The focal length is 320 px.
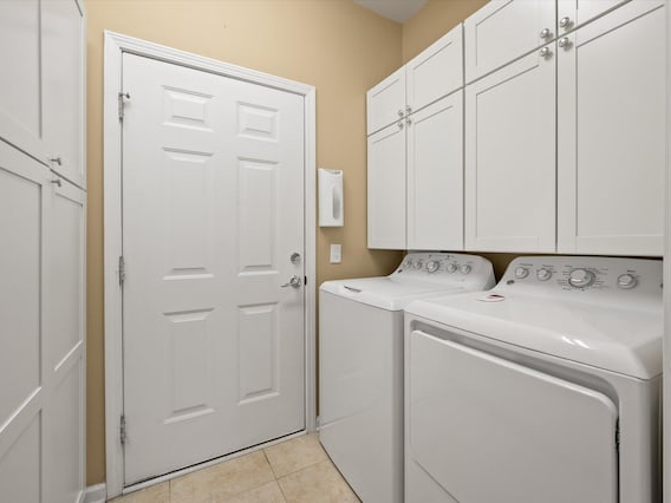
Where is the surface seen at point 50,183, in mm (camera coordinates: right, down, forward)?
(-896, -213, 998)

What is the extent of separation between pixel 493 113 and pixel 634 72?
1.54 feet

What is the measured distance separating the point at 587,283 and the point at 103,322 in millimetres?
2072

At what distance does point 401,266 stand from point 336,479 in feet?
4.12

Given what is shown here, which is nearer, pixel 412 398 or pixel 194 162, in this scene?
pixel 412 398

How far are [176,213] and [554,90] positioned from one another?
1726 millimetres

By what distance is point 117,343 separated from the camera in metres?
1.52

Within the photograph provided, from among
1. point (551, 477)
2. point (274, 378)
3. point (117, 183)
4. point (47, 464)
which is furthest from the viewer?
point (274, 378)

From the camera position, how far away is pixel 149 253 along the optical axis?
159 centimetres

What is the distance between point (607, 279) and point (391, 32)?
86.5 inches

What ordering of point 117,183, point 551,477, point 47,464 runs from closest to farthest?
point 551,477, point 47,464, point 117,183

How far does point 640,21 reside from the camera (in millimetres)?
940

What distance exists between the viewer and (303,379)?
78.9 inches

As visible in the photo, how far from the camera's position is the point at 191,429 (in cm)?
169

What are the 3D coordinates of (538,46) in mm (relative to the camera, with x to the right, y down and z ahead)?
(756, -765, 1196)

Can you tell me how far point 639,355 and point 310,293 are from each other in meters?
1.56

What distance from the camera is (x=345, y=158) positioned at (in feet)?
7.04

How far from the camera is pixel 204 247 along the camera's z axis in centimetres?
171

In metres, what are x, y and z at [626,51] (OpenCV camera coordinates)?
(0.88, -0.61, 0.97)

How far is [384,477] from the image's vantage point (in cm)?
132

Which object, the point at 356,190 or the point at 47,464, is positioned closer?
the point at 47,464

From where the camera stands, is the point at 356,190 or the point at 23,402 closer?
the point at 23,402

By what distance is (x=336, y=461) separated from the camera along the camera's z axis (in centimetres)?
169
